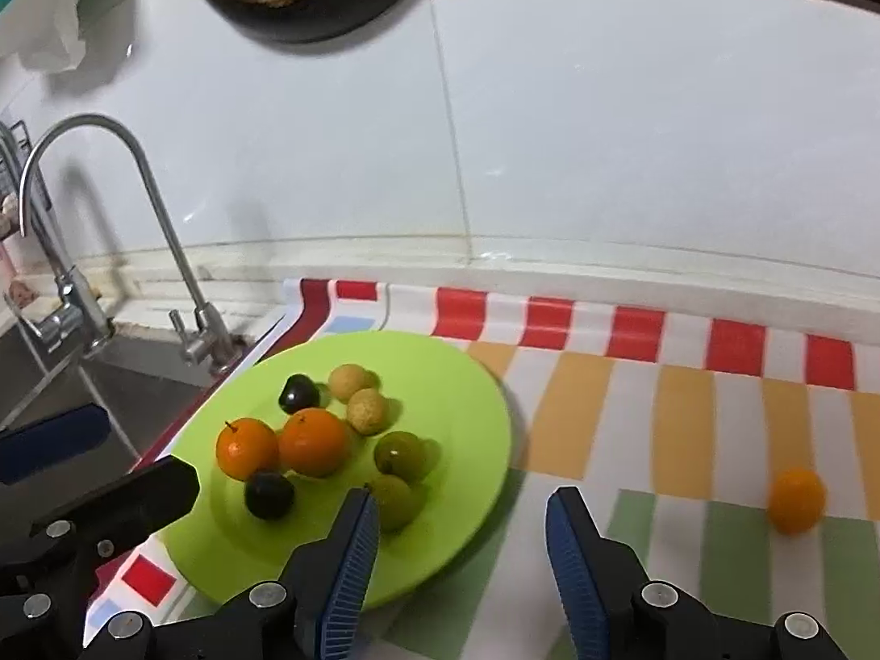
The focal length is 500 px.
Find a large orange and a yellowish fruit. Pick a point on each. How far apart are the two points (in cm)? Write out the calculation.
Large orange: at (314, 436), depth ≈ 26.4 cm
Yellowish fruit: at (798, 495), depth ≈ 19.5 cm
Difference across the image ≈ 24.5 cm
Depth difference = 26.4 − 19.5 = 6.9 cm
Total distance = √(difference across the image² + depth difference²) = √(24.5² + 6.9²) = 25.5 cm
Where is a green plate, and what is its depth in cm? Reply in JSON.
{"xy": [444, 396], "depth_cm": 30.5}
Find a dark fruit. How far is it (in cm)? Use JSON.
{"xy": [269, 495], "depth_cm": 24.3}
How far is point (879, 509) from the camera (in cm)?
19.6
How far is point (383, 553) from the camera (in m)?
0.223
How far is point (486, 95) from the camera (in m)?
0.292
